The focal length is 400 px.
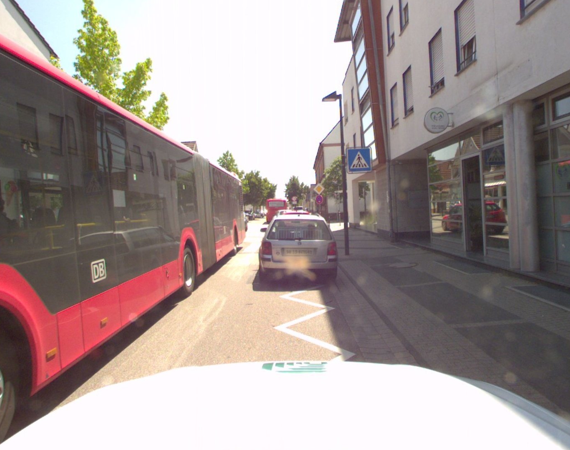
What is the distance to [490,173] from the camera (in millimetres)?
8860

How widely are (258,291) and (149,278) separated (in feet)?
9.09

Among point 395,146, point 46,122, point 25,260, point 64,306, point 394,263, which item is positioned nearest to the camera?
point 25,260

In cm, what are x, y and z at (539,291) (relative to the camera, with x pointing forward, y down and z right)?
(623, 101, 393)

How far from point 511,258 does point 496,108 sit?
112 inches

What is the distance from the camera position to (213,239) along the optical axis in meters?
10.2

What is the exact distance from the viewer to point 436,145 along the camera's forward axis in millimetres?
12113

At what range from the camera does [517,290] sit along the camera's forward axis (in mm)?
6342

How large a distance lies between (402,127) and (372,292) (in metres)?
8.18

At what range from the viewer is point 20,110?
131 inches

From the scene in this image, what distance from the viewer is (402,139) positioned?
547 inches

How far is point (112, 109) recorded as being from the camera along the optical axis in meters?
4.67

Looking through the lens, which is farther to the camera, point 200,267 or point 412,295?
point 200,267

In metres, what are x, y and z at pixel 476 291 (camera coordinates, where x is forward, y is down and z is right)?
(6.65, 1.07, 3.15)

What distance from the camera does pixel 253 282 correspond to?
29.3 ft

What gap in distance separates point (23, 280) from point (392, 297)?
5429mm

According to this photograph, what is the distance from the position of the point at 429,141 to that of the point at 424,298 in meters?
6.09

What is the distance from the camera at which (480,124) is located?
30.0 feet

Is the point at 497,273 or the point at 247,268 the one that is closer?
the point at 497,273

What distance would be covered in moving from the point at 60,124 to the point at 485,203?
865cm

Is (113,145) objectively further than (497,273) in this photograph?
No

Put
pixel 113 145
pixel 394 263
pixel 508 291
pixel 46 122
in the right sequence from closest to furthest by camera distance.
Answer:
pixel 46 122 → pixel 113 145 → pixel 508 291 → pixel 394 263

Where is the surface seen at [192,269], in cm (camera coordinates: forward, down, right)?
(829, 89, -186)
